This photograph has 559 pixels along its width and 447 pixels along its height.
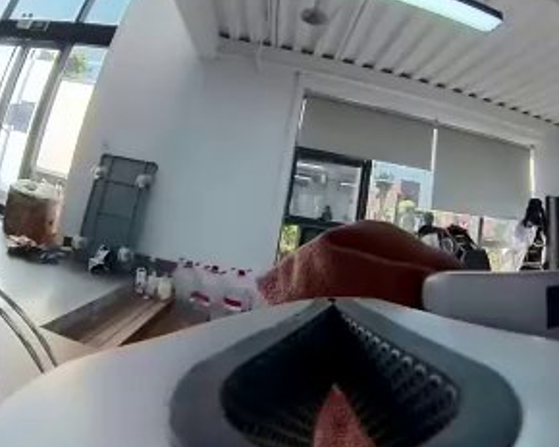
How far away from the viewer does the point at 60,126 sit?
3.19 metres

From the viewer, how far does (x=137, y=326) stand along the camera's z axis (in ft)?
6.32

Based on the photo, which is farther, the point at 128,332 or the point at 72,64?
the point at 72,64

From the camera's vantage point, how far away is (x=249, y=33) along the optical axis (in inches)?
105.97

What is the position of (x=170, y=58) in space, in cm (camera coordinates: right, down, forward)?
(-128.7, -178.1, 291.1)

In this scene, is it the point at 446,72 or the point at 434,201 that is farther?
the point at 434,201

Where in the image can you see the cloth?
(359,251)

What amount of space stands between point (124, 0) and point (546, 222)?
638.9cm

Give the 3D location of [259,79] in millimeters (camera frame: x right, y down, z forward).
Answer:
(-264, -1570, 2990)

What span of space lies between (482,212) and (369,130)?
1873 mm

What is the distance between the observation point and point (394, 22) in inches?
78.75

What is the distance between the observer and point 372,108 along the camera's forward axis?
322.6 centimetres

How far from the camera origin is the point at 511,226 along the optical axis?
3.24 m

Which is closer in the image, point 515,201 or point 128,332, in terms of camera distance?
point 128,332

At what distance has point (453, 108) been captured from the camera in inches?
118.31

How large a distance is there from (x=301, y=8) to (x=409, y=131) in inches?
79.12

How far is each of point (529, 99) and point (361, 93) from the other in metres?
2.14

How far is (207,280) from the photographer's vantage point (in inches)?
111.25
